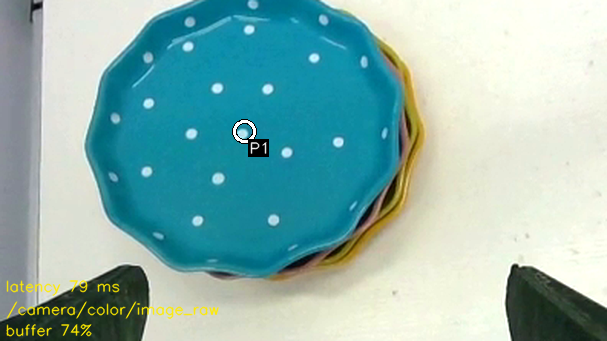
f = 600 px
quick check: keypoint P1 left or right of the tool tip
Left
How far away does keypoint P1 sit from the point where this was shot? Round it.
About 38 cm
